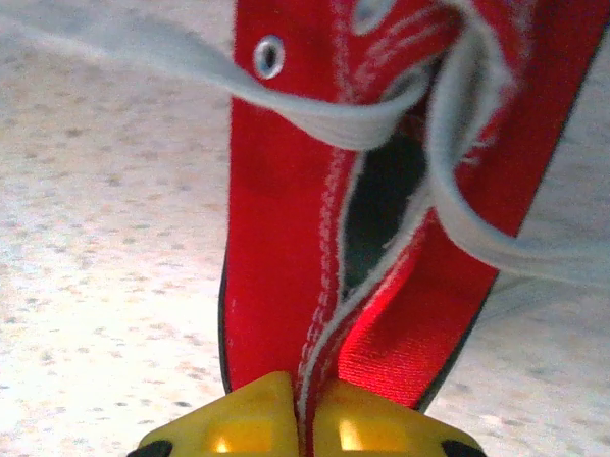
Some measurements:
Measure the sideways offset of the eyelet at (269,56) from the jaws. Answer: Left 0.4 inches.
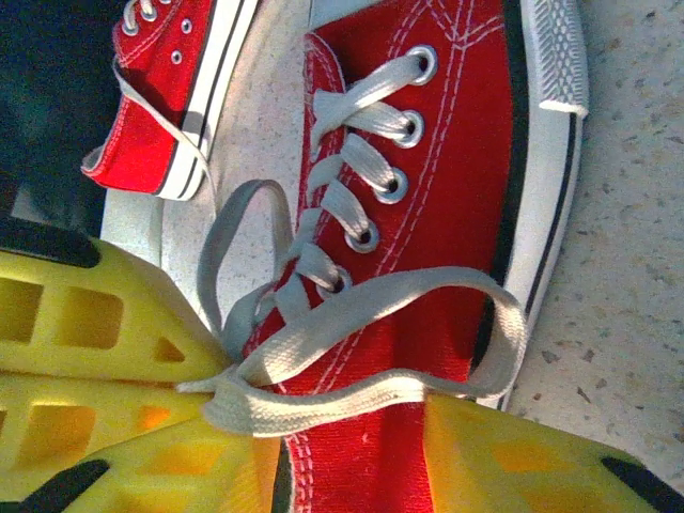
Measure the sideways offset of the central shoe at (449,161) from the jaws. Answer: Right 1.0 inches.
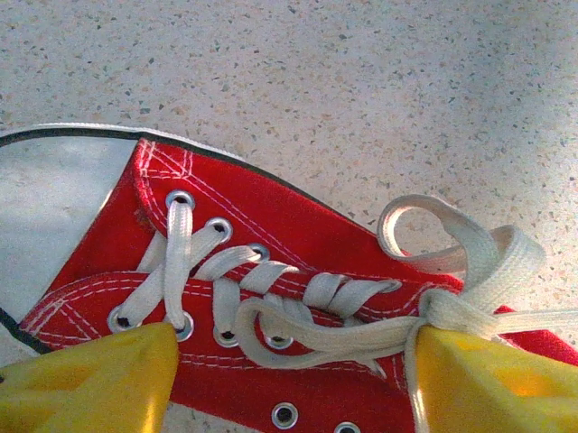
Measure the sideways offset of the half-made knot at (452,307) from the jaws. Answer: Right 1.5 inches.
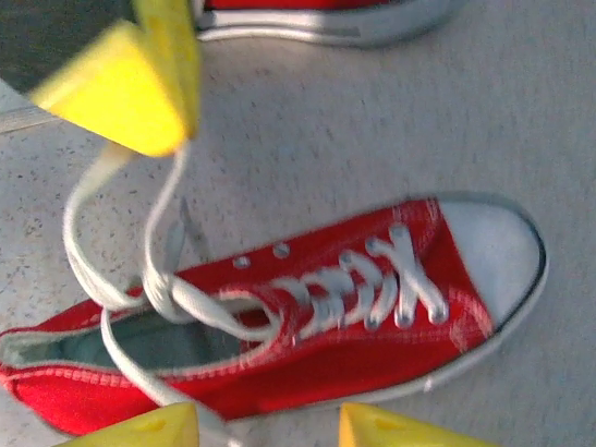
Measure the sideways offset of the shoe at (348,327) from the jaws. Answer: Right 1.4 inches.
